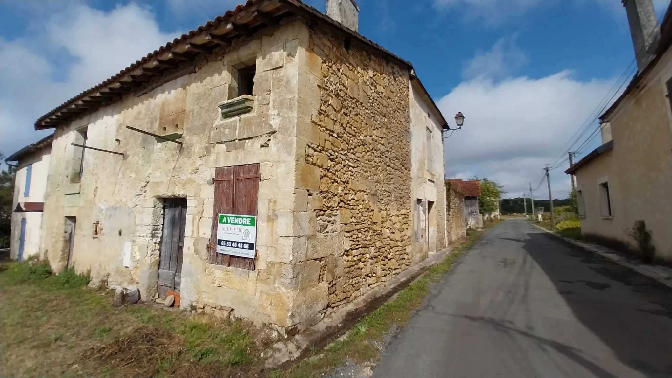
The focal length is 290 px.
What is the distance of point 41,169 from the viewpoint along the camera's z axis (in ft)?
38.8

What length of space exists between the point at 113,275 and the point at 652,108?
14088 millimetres

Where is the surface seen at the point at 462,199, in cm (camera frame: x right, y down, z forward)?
(740, 61, 1728)

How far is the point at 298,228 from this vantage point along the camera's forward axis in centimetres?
427

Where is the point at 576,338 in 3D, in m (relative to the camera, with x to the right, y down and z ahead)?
(3.06, 1.90, 3.75)

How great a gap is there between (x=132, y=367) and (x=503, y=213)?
85600 millimetres

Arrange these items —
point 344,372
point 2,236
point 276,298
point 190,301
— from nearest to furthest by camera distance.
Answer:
point 344,372, point 276,298, point 190,301, point 2,236

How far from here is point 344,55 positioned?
18.6 feet

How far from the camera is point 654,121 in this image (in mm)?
7676

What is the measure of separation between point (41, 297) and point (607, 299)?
11539 mm

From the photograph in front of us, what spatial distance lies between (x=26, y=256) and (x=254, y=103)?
13044mm

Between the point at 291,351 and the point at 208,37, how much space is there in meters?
5.15

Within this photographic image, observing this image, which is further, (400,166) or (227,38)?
(400,166)

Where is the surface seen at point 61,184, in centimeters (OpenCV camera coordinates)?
(-838, -15, 899)

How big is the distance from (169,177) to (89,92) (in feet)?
13.4

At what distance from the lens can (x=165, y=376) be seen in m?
3.31

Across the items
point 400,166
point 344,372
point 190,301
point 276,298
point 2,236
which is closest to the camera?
point 344,372

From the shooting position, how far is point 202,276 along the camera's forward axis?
507 centimetres

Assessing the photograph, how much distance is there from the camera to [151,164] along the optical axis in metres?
6.39

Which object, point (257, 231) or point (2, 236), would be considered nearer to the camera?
point (257, 231)

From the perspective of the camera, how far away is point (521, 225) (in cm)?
2892

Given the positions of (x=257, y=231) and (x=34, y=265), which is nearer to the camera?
(x=257, y=231)

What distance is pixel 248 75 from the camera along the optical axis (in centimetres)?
578
